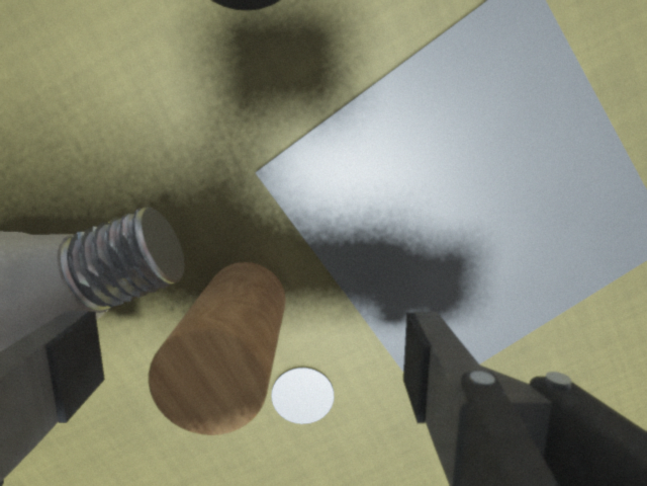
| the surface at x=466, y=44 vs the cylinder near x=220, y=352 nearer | the cylinder near x=220, y=352 |
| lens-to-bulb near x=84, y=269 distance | 124 mm |
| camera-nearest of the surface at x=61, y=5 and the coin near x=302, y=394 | the surface at x=61, y=5 |
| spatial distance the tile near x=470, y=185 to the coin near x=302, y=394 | 101 mm |
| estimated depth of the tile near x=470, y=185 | 148 mm |
